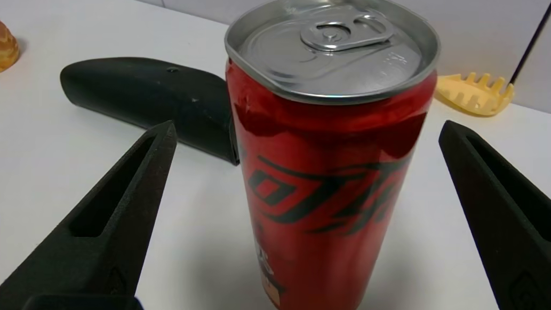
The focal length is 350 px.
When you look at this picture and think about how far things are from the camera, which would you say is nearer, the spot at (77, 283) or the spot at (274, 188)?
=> The closer one is the spot at (77, 283).
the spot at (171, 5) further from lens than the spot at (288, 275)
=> Yes.
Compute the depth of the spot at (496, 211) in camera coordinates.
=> 0.09 meters from the camera.
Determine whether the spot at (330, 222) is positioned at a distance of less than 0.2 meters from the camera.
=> Yes.
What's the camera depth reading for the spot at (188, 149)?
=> 0.29 meters or so.
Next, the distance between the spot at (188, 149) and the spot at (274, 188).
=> Close to 0.21 meters.
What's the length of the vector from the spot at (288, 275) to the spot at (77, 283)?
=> Just about 0.08 meters.
